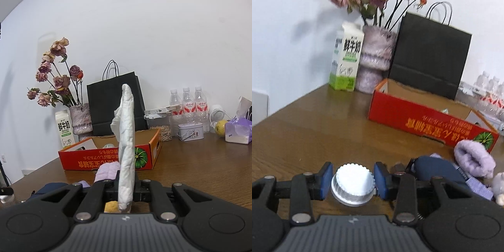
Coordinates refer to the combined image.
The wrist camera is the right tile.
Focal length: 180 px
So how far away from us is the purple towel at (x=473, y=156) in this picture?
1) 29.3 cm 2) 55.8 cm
1
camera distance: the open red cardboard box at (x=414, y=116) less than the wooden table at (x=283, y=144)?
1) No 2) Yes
1
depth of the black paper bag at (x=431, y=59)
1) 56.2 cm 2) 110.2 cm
1
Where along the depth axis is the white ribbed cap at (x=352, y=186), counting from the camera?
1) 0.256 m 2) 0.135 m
2
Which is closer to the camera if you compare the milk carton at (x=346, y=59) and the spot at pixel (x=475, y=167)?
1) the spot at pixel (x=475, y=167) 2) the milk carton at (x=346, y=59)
1
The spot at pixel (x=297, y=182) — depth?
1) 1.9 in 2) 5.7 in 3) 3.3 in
3
